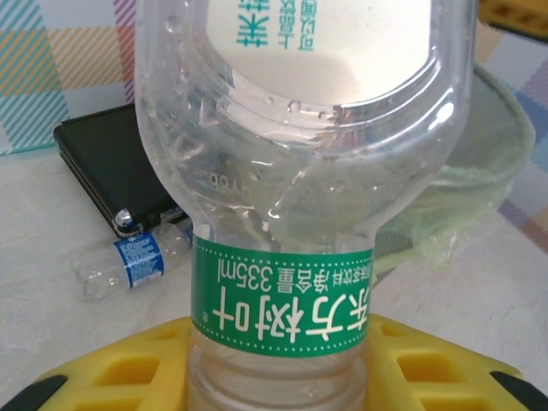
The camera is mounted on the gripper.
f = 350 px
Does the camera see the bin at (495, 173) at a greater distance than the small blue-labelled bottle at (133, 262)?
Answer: Nope
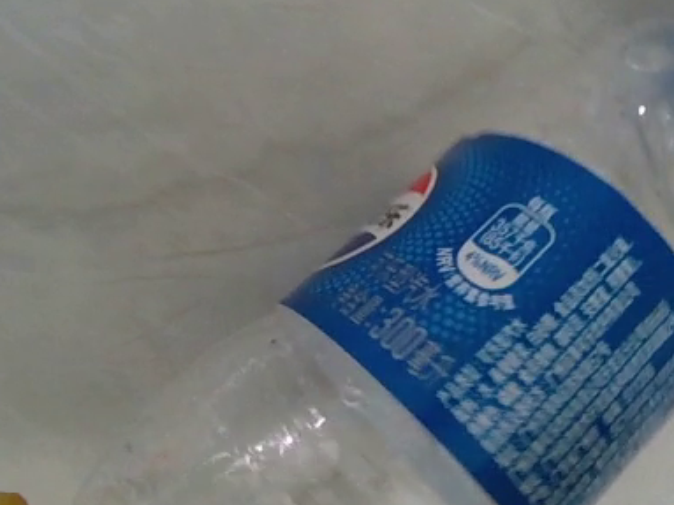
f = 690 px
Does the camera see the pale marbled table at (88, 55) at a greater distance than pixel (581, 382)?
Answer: Yep
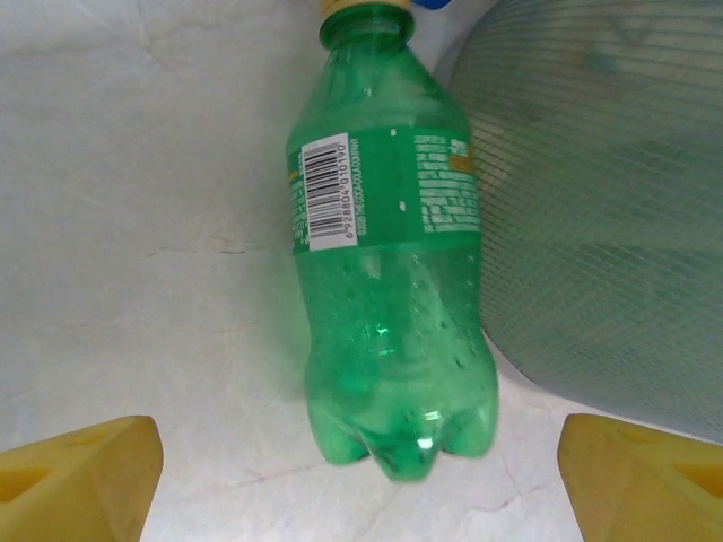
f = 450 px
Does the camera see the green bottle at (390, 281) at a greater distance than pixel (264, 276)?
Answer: Nope
